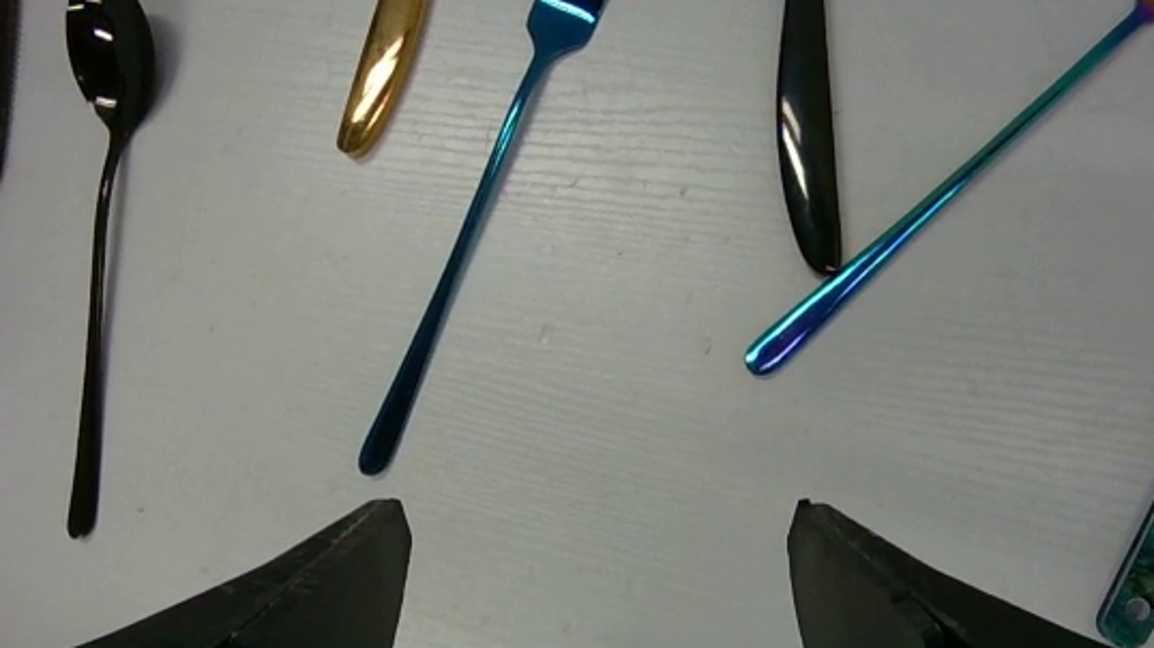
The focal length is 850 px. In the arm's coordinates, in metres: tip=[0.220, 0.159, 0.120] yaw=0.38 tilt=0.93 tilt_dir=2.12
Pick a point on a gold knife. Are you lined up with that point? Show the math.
Gold knife: pixel (397, 31)
Where the gripper would land if lowered vertically: (685, 489)
Error right in the picture ≈ -0.099 m
Error up in the picture ≈ 0.159 m
Picture right, in the arm's axes = (cos(yaw), sin(yaw)) = (cos(0.38), sin(0.38)) = (0.929, 0.371)
Picture up, in the arm's axes = (-sin(yaw), cos(yaw)) = (-0.371, 0.929)
Move = error right * picture right + error up * picture up = -0.099 * (0.929, 0.371) + 0.159 * (-0.371, 0.929) = (-0.151, 0.111) m
New position = tip + move = (0.220, 0.159) + (-0.151, 0.111) = (0.069, 0.270) m
Length of the move = sqrt((-0.151)^2 + 0.111^2) = 0.187 m
Lined up (within 0.02 m)? 0.187 >= 0.02, so no
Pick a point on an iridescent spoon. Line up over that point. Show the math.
Iridescent spoon: pixel (987, 149)
Where the gripper would land if lowered vertically: (685, 489)
Error right in the picture ≈ 0.092 m
Error up in the picture ≈ 0.101 m
Picture right, in the arm's axes = (cos(yaw), sin(yaw)) = (cos(0.38), sin(0.38)) = (0.929, 0.371)
Picture up, in the arm's axes = (-sin(yaw), cos(yaw)) = (-0.371, 0.929)
Move = error right * picture right + error up * picture up = 0.092 * (0.929, 0.371) + 0.101 * (-0.371, 0.929) = (0.048, 0.128) m
New position = tip + move = (0.220, 0.159) + (0.048, 0.128) = (0.268, 0.287) m
Length of the move = sqrt(0.048^2 + 0.128^2) = 0.137 m
Lined up already (within 0.02 m)? 0.137 >= 0.02, so no
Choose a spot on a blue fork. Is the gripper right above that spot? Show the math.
Blue fork: pixel (477, 213)
Where the gripper would land if lowered vertically: (685, 489)
Error right in the picture ≈ -0.069 m
Error up in the picture ≈ 0.092 m
Picture right, in the arm's axes = (cos(yaw), sin(yaw)) = (cos(0.38), sin(0.38)) = (0.929, 0.371)
Picture up, in the arm's axes = (-sin(yaw), cos(yaw)) = (-0.371, 0.929)
Move = error right * picture right + error up * picture up = -0.069 * (0.929, 0.371) + 0.092 * (-0.371, 0.929) = (-0.098, 0.060) m
New position = tip + move = (0.220, 0.159) + (-0.098, 0.060) = (0.122, 0.219) m
Length of the move = sqrt((-0.098)^2 + 0.060^2) = 0.115 m
Lined up (within 0.02 m)? 0.115 >= 0.02, so no
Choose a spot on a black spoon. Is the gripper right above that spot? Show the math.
Black spoon: pixel (104, 213)
Where the gripper would land if lowered vertically: (685, 489)
Error right in the picture ≈ -0.220 m
Error up in the picture ≈ 0.103 m
Picture right, in the arm's axes = (cos(yaw), sin(yaw)) = (cos(0.38), sin(0.38)) = (0.929, 0.371)
Picture up, in the arm's axes = (-sin(yaw), cos(yaw)) = (-0.371, 0.929)
Move = error right * picture right + error up * picture up = -0.220 * (0.929, 0.371) + 0.103 * (-0.371, 0.929) = (-0.243, 0.014) m
New position = tip + move = (0.220, 0.159) + (-0.243, 0.014) = (-0.023, 0.173) m
Length of the move = sqrt((-0.243)^2 + 0.014^2) = 0.243 m
Lined up (within 0.02 m)? 0.243 >= 0.02, so no
